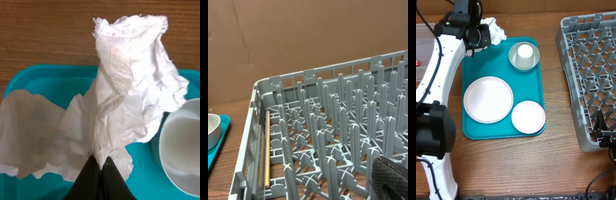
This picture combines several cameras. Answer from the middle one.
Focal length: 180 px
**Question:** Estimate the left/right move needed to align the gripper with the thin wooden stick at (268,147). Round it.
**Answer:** It comes to 0.03 meters left.

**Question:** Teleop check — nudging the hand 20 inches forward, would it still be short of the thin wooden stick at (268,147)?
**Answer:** No.

